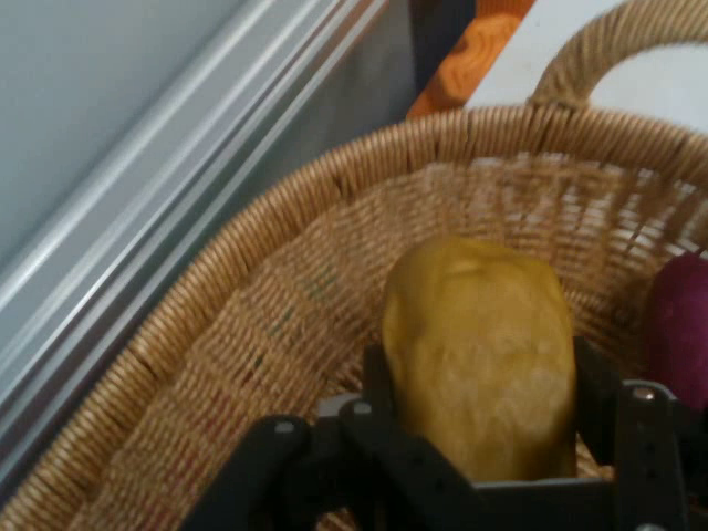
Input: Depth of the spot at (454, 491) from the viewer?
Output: Approx. 101 millimeters
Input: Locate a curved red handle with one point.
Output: Not found
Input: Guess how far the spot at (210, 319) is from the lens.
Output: Approx. 289 millimeters
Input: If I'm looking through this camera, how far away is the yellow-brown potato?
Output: Approx. 156 millimeters
